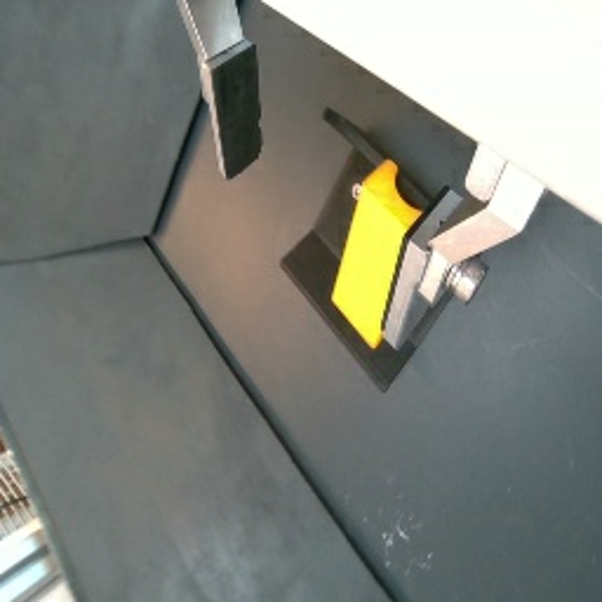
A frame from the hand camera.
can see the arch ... yes
